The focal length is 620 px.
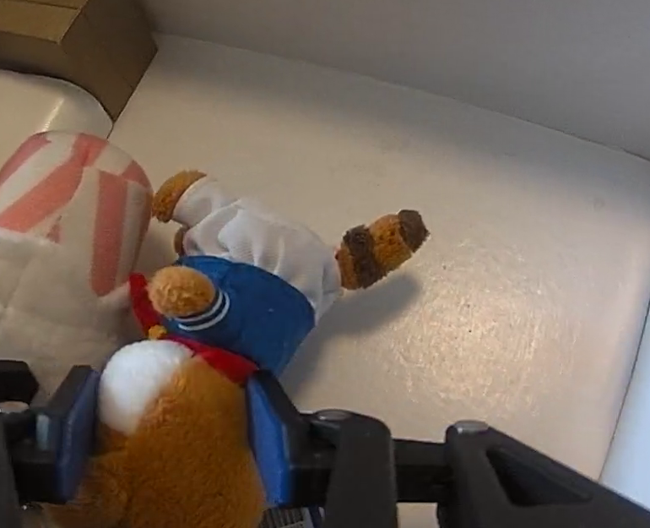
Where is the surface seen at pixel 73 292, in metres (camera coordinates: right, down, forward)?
(-0.072, 0.009, 0.173)

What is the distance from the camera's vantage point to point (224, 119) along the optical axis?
26.0cm

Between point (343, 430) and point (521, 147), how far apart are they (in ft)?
0.57

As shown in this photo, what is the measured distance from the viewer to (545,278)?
0.719ft

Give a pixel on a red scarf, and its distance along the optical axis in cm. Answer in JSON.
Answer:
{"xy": [229, 361], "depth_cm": 13.5}

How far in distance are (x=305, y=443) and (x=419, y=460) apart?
1.9 centimetres

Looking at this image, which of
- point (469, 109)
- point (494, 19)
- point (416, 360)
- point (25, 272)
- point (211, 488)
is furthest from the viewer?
point (469, 109)

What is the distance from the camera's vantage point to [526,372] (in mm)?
209

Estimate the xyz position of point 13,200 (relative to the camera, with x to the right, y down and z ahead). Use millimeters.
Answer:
(-94, -19, 175)

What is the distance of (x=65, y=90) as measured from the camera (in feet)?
0.79

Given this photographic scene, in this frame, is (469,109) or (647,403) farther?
(469,109)

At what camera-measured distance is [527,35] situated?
0.637ft

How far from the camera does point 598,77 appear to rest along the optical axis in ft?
0.65

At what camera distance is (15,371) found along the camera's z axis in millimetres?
149

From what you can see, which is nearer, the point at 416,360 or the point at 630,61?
the point at 630,61

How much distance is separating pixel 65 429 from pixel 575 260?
0.18 meters

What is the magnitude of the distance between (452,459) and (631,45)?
150 millimetres

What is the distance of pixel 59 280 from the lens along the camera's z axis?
171mm
